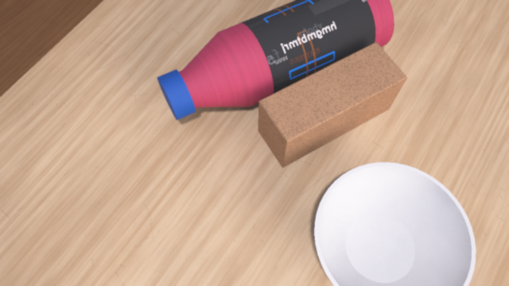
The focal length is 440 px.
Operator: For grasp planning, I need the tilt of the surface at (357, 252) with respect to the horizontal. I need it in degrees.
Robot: 0 deg
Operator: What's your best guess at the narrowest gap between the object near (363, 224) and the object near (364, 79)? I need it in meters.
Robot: 0.031 meters
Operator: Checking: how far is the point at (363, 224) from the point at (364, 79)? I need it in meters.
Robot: 0.090 meters
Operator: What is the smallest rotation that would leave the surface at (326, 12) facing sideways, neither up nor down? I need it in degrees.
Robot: 81 deg
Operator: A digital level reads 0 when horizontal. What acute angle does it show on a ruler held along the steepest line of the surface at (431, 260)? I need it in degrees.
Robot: 47 deg
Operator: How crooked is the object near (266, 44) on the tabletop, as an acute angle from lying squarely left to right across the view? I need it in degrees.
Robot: 28 deg
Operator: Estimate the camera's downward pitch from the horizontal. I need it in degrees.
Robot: 65 deg
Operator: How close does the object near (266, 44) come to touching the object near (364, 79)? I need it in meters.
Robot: 0.005 meters
